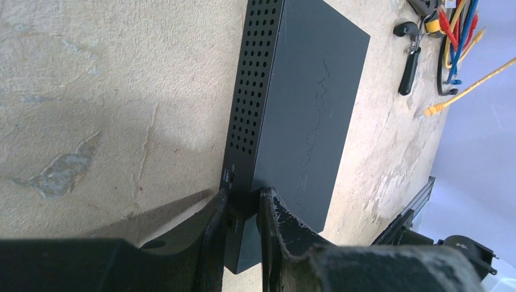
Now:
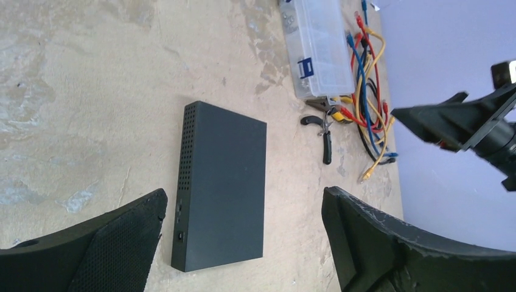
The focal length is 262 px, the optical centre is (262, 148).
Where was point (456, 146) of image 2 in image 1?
out of view
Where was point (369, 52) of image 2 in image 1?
out of view
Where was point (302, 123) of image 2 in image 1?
[396, 32]
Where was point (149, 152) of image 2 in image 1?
[191, 73]
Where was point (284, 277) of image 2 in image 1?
[331, 229]
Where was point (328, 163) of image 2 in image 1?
[404, 94]
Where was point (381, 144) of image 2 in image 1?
[452, 68]
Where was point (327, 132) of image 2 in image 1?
[417, 49]
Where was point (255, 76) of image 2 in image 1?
out of view
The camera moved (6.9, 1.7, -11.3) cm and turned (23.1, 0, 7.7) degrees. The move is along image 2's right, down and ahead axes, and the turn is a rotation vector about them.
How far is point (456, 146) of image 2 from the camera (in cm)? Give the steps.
In image 1: out of view, so can't triangulate
Depth by eye ≈ 34.5 cm
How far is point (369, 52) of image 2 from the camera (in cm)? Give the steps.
In image 1: out of view, so can't triangulate
Depth by eye ≈ 64.2 cm
